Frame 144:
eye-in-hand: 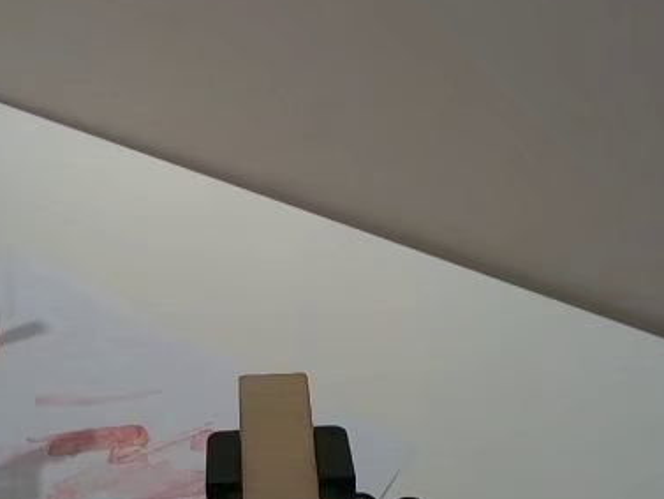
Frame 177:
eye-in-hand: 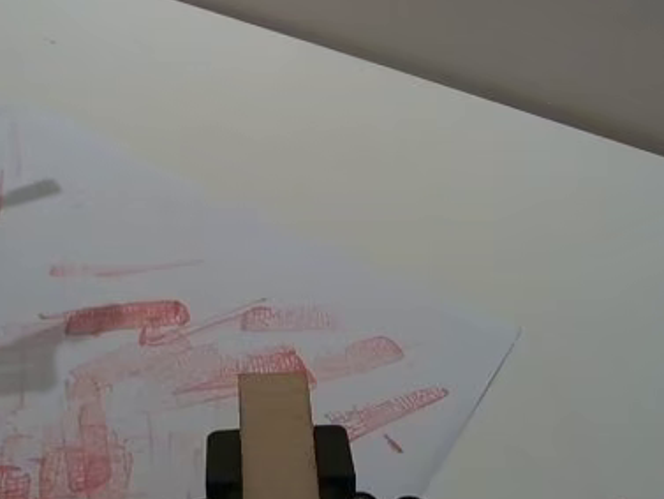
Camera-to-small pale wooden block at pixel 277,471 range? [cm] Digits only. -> 14.9
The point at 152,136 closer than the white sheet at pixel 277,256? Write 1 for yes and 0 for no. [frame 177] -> 0
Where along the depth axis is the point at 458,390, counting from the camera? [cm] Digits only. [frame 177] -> 22.0
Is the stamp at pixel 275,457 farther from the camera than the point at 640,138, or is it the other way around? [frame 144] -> point at 640,138
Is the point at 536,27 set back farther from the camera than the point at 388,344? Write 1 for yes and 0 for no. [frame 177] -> 1
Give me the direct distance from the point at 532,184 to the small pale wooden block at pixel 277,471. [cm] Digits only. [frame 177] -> 19.8
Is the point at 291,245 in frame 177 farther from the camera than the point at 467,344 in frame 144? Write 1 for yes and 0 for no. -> 0
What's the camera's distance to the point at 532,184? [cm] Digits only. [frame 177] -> 30.4
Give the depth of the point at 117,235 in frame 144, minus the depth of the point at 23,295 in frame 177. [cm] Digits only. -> 17.5
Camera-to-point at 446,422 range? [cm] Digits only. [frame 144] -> 30.9
